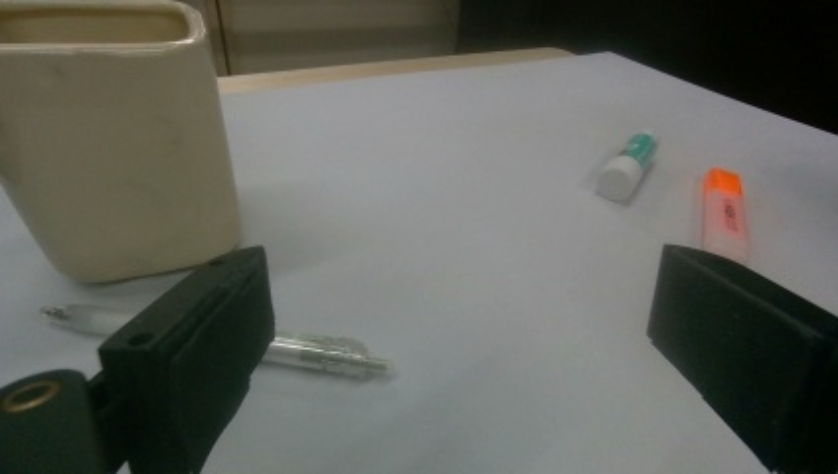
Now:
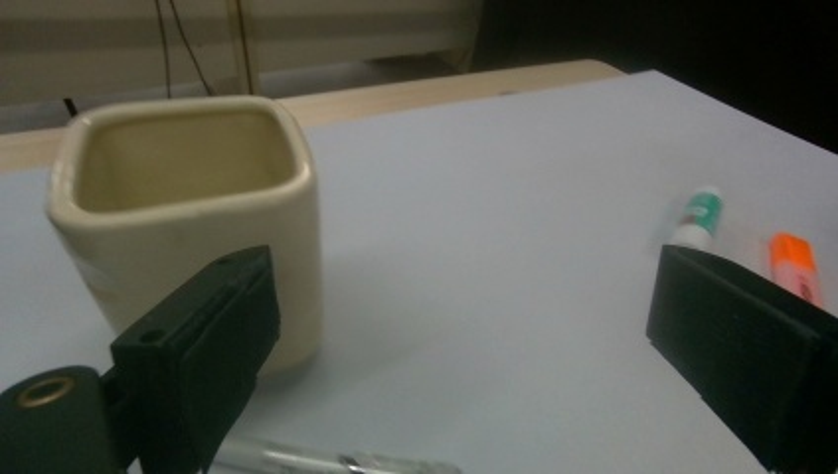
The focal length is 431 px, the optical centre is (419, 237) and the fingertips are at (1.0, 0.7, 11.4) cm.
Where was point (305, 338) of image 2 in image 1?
[218, 232]
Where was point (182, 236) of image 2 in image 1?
[64, 77]
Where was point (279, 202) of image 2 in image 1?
[165, 52]
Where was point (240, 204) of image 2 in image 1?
[122, 49]
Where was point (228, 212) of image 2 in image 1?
[110, 55]
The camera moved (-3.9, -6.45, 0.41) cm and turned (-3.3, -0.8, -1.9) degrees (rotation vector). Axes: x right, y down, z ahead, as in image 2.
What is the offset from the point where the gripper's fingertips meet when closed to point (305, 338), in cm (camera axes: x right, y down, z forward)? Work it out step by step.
Match in image 1: (218, 232)
Lens distortion: small
Corrected for the turn = (218, 232) rotated by (3.3, 0.8, 1.9) degrees = (225, 201)
Parallax in y = 201 - 338 = -137 px
Pixels from centre = 201 - 237 = -36 px
Depth = (focal length * move down - pixels from centre * move ahead) / parallax = (431 * (-6.45) - (-36) * 0.41) / (-137) = (-2779.95 - (-14.76)) / (-137) = -2765.19 / (-137) = 20.2 cm
Right of the camera = (x - centre x) * depth / focal length = (305 - 419) * 20.2 / 431 = -5.3 cm
Down from the camera = (y - centre y) * depth / focal length = (338 - 237) * 20.2 / 431 = 4.7 cm
From the fingertips = (right, down, depth) - fingertips = (-5.3, 4.7, 20.2) - (1.0, 0.7, 11.4) = (-6.3, 4.0, 8.8) cm
If I closed now, would that point be between the fingertips? no
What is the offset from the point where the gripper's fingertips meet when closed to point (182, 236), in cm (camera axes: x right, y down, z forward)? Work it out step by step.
Match in image 1: (64, 77)
Lens distortion: small
Corrected for the turn = (64, 77) rotated by (3.3, 0.8, 1.9) degrees = (72, 38)
Parallax in y = 38 - 236 = -198 px
Pixels from centre = 38 - 237 = -199 px
Depth = (focal length * move down - pixels from centre * move ahead) / parallax = (431 * (-6.45) - (-199) * 0.41) / (-198) = (-2779.95 - (-81.59)) / (-198) = -2698.36 / (-198) = 13.6 cm
Right of the camera = (x - centre x) * depth / focal length = (182 - 419) * 13.6 / 431 = -7.5 cm
Down from the camera = (y - centre y) * depth / focal length = (236 - 237) * 13.6 / 431 = 0.0 cm
From the fingertips = (right, down, depth) - fingertips = (-7.5, 0.0, 13.6) - (1.0, 0.7, 11.4) = (-8.5, -0.7, 2.2) cm
If I closed now, would that point be between the fingertips? no
